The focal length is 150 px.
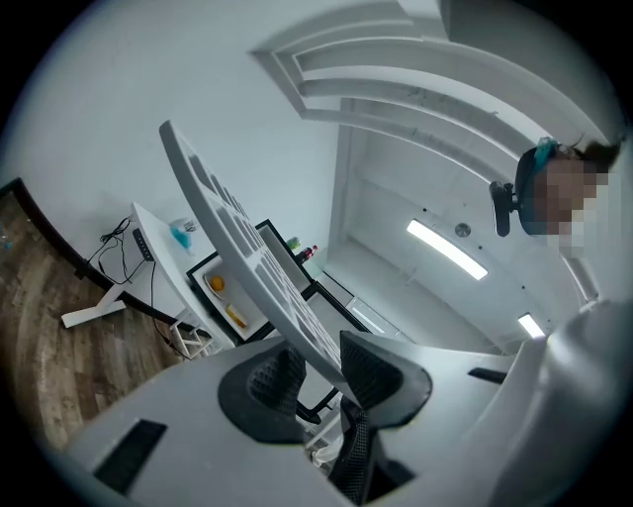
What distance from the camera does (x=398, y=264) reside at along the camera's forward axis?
2.863 metres

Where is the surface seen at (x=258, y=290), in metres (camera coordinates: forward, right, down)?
(0.066, -0.028, 0.016)

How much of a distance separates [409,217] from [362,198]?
910mm

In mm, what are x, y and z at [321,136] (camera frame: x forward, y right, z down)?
(1233, 34, -1179)

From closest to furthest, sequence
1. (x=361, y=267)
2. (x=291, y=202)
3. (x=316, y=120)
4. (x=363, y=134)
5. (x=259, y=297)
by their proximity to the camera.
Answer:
1. (x=259, y=297)
2. (x=316, y=120)
3. (x=291, y=202)
4. (x=363, y=134)
5. (x=361, y=267)

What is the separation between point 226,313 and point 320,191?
1.620 metres

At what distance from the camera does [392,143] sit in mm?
1592

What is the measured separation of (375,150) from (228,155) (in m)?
1.962

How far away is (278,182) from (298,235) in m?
0.769

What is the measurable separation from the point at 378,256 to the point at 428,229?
1.643 m

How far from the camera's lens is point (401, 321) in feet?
8.005

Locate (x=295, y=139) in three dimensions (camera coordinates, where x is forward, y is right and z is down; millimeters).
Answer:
(1059, -196, -985)

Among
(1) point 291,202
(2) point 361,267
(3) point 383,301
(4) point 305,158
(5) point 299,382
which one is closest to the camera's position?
(5) point 299,382

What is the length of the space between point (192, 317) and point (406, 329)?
3232 mm

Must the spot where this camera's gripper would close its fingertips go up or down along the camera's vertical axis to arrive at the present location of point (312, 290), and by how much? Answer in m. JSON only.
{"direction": "down", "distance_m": 0.108}

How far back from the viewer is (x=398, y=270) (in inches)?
115.18

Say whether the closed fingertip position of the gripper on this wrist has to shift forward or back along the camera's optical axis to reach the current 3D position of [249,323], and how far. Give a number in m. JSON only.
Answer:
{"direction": "forward", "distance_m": 0.576}

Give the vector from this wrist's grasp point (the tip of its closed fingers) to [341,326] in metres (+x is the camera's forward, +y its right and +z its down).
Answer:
(0.504, 0.094, 0.255)

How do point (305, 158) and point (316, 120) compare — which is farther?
point (305, 158)

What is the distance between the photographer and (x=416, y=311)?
2.481 meters

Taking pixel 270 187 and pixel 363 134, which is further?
pixel 363 134

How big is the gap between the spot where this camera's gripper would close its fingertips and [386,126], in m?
1.042

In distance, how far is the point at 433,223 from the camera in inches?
73.16

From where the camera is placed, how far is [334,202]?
2.369m

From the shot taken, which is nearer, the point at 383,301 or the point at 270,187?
the point at 270,187

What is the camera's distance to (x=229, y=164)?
32.17 inches

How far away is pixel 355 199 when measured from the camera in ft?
8.548
